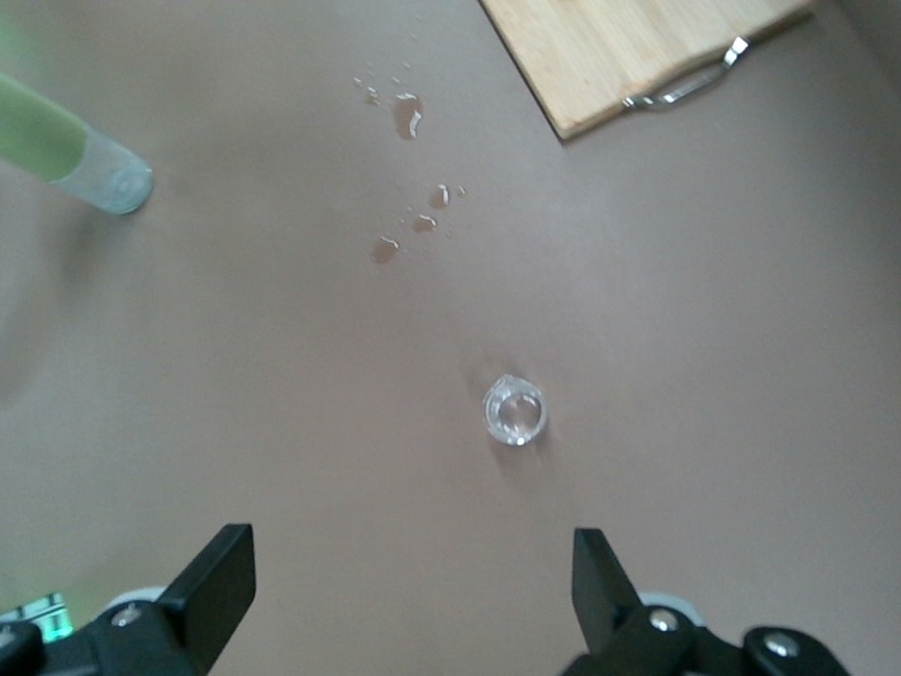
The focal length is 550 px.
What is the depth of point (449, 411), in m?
0.486
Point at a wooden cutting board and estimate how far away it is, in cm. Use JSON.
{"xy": [586, 55], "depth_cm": 49.8}
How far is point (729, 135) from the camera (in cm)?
47.2
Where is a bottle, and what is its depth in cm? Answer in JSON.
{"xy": [45, 140], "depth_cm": 50.3}
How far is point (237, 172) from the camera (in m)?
0.591
